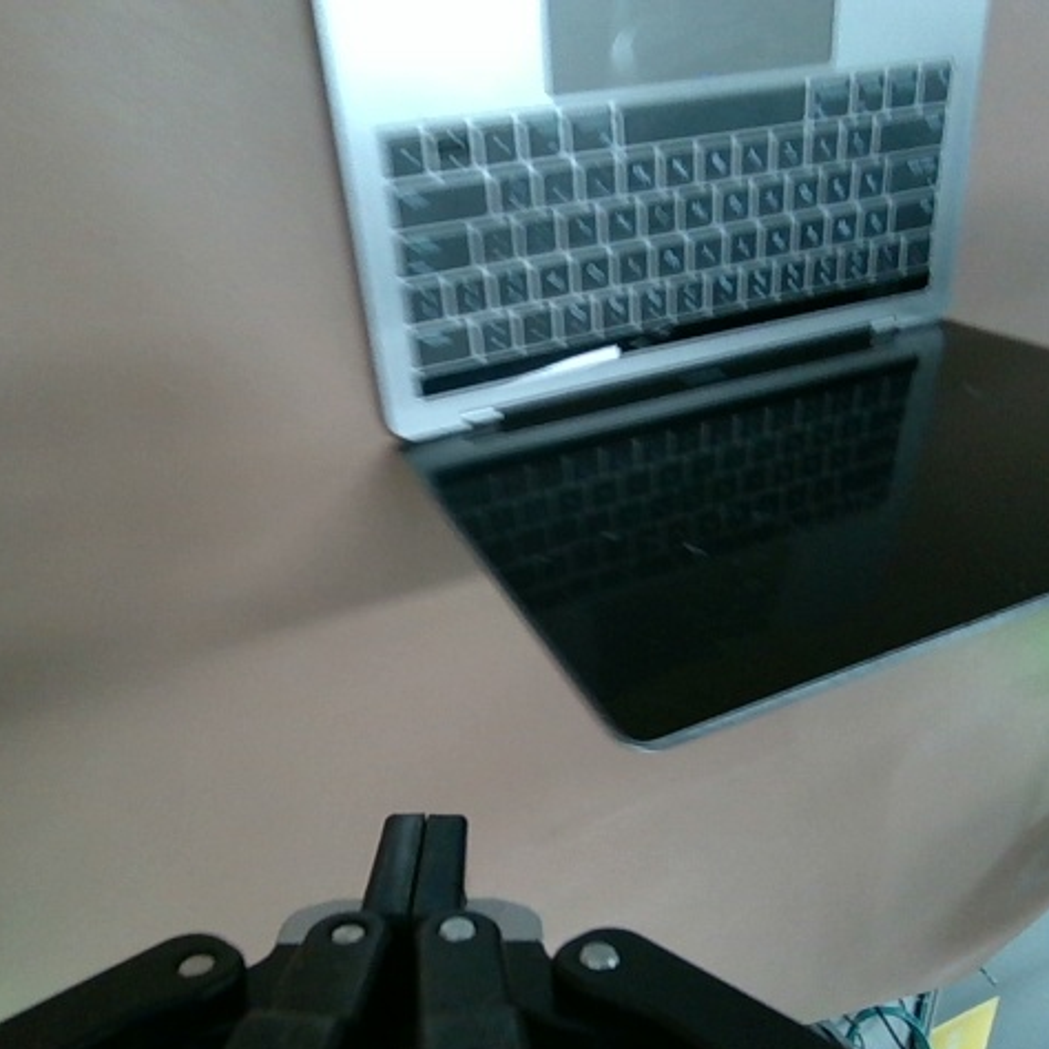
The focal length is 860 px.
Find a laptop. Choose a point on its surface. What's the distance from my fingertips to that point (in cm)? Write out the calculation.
Where the fingertips would meet: pixel (426, 865), depth ≈ 16.4 cm
Laptop: pixel (653, 226), depth ≈ 37.0 cm
Ahead = object depth - fingertip depth = 37.0 - 16.4 = 20.6 cm
Right of the fingertips ≈ 8.5 cm
Down from the fingertips ≈ -19.8 cm
Total distance = sqrt(ahead^2 + right^2 + down^2) = sqrt(20.6^2 + 8.5^2 + (-19.8)^2) = 29.8 cm
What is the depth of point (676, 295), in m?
0.388
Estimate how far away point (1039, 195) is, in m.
0.444
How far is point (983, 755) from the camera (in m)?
0.638
